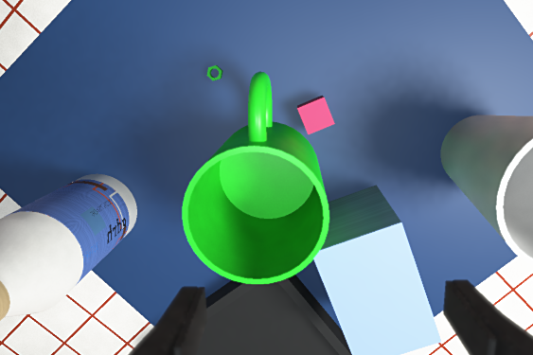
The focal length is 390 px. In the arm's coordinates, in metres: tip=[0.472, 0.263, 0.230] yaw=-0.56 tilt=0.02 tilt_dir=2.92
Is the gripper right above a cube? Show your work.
Cube: at (315, 115)
Spot straight below the gripper: (307, 161)
Error right in the picture ≈ 0.005 m
Error up in the picture ≈ 0.036 m
Picture right, in the arm's axes = (cos(yaw), sin(yaw)) = (cos(-0.56), sin(-0.56)) = (0.847, -0.531)
Picture up, in the arm's axes = (-sin(yaw), cos(yaw)) = (0.531, 0.847)
Move = error right × picture right + error up × picture up = 0.005 × (0.847, -0.531) + 0.036 × (0.531, 0.847) = (0.023, 0.028) m
New position = tip + move = (0.472, 0.263) + (0.023, 0.028) = (0.495, 0.291) m
Distance to move = √(0.023² + 0.028²) = 0.036 m
Lined up (within 0.02 m)? 0.036 ≥ 0.02, so no
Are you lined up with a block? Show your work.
Block: at (374, 279)
Spot straight below the gripper: (307, 161)
Error right in the picture ≈ 0.038 m
Error up in the picture ≈ -0.057 m
Picture right, in the arm's axes = (cos(yaw), sin(yaw)) = (cos(-0.56), sin(-0.56)) = (0.847, -0.531)
Picture up, in the arm's axes = (-sin(yaw), cos(yaw)) = (0.531, 0.847)
Move = error right × picture right + error up × picture up = 0.038 × (0.847, -0.531) + (-0.057) × (0.531, 0.847) = (0.002, -0.068) m
New position = tip + move = (0.472, 0.263) + (0.002, -0.068) = (0.474, 0.195) m
Distance to move = √(0.002² + (-0.068)²) = 0.068 m
Lined up (within 0.02 m)? 0.068 ≥ 0.02, so no
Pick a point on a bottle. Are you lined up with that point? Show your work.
Bottle: at (57, 243)
Spot straight below the gripper: (307, 161)
Error right in the picture ≈ -0.139 m
Error up in the picture ≈ -0.022 m
Picture right, in the arm's axes = (cos(yaw), sin(yaw)) = (cos(-0.56), sin(-0.56)) = (0.847, -0.531)
Picture up, in the arm's axes = (-sin(yaw), cos(yaw)) = (0.531, 0.847)
Move = error right × picture right + error up × picture up = -0.139 × (0.847, -0.531) + (-0.022) × (0.531, 0.847) = (-0.129, 0.055) m
New position = tip + move = (0.472, 0.263) + (-0.129, 0.055) = (0.343, 0.318) m
Distance to move = √((-0.129)² + 0.055²) = 0.140 m
Lined up (within 0.02 m)? 0.140 ≥ 0.02, so no
